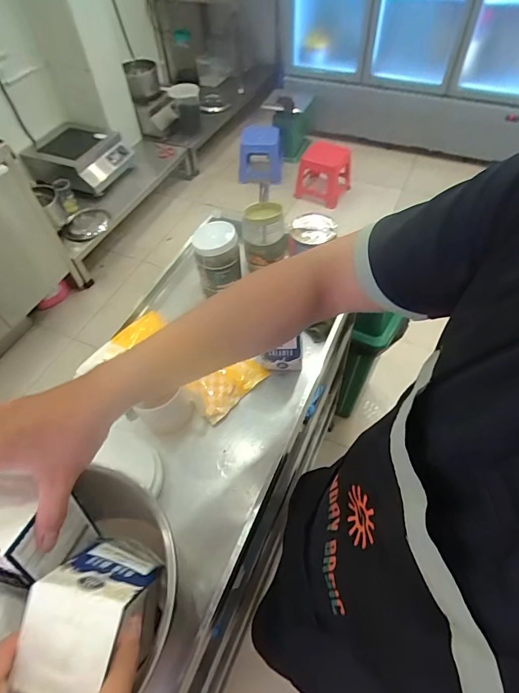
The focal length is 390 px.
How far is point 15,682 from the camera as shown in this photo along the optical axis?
279 millimetres

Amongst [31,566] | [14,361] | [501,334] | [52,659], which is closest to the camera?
[501,334]

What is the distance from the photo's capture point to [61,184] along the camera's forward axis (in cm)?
207.2

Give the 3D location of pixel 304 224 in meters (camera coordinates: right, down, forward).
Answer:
(0.094, -0.255, 0.822)

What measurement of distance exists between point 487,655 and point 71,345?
2018 millimetres

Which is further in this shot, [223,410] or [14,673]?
[223,410]

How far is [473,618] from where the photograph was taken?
203 mm

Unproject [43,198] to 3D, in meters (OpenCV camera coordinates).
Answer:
(-1.128, -0.773, 2.052)

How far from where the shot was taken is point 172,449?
0.649 meters

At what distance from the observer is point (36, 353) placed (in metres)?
1.858

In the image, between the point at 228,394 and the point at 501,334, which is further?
the point at 228,394

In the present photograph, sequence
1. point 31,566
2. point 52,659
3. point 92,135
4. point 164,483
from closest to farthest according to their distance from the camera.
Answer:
point 52,659, point 31,566, point 164,483, point 92,135

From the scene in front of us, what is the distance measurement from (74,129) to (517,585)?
2807 millimetres

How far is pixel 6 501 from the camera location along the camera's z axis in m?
0.326

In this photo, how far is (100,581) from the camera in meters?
0.312

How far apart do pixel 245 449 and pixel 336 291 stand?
14.17 inches

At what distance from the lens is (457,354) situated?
266 mm

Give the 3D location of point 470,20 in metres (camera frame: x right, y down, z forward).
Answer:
(1.141, -1.759, 2.126)

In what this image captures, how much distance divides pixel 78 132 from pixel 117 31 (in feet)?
1.871

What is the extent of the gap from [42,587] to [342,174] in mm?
2672

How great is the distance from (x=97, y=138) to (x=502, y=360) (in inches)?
107.25

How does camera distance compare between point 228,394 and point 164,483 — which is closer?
point 164,483

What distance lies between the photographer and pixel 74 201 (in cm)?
213.4
